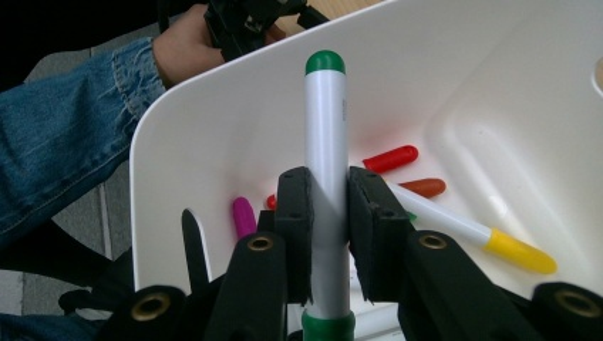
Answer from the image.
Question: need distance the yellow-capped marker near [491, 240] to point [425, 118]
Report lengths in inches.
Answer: Measured point to point, the yellow-capped marker near [491, 240] and point [425, 118] are 4.2 inches apart.

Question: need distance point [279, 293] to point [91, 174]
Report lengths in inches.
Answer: Measured point to point, point [279, 293] and point [91, 174] are 12.7 inches apart.

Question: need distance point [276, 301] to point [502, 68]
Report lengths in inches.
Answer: Measured point to point, point [276, 301] and point [502, 68] are 9.1 inches apart.

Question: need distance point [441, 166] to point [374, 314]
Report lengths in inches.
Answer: Measured point to point, point [441, 166] and point [374, 314] are 5.2 inches apart.

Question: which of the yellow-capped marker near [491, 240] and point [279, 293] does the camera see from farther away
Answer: Of the yellow-capped marker near [491, 240] and point [279, 293], the one farther from the camera is the yellow-capped marker near [491, 240].

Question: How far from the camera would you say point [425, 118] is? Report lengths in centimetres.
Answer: The distance from the camera to point [425, 118] is 25.9 centimetres.

